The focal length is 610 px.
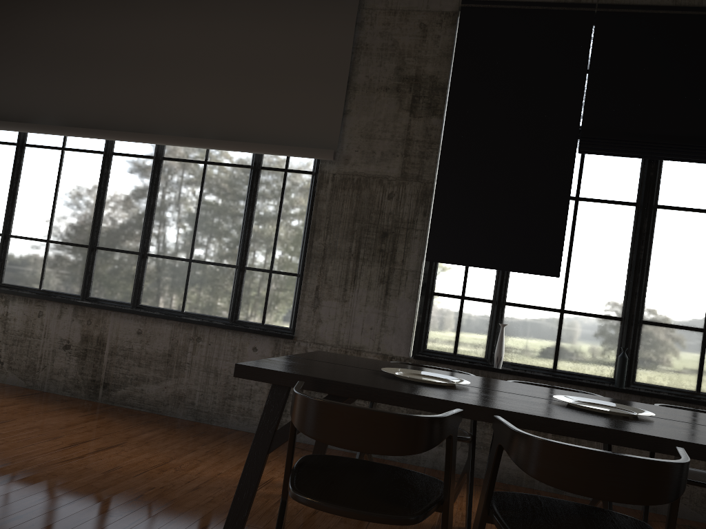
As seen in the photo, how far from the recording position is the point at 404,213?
580cm

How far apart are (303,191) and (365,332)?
1556 mm

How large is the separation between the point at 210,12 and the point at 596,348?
16.5ft

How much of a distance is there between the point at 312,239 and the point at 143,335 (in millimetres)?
2042

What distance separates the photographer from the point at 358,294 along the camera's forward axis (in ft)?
19.2

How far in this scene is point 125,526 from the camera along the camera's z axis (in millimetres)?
3336

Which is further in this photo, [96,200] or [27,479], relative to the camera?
[96,200]

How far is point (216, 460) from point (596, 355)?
11.2 feet

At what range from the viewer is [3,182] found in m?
6.89

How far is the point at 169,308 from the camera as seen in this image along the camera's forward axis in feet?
20.9

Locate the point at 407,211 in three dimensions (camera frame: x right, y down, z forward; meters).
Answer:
(0.51, -0.69, 5.80)

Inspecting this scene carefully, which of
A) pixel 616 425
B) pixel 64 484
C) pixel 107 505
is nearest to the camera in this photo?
pixel 616 425

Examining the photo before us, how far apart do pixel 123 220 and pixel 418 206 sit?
317 centimetres

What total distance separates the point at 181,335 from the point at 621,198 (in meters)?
4.41

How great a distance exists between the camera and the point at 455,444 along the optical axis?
8.65ft

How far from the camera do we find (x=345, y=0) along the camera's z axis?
6.02 meters

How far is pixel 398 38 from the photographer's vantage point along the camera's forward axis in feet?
19.4

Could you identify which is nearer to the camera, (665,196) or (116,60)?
(665,196)

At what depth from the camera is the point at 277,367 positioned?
315 centimetres

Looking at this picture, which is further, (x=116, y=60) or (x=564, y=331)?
(x=116, y=60)

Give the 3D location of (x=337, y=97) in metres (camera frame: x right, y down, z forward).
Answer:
(-0.15, -1.83, 5.98)

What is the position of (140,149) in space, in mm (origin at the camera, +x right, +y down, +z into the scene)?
(-2283, -1451, 6558)

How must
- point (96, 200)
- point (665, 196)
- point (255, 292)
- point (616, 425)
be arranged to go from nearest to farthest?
1. point (616, 425)
2. point (665, 196)
3. point (255, 292)
4. point (96, 200)
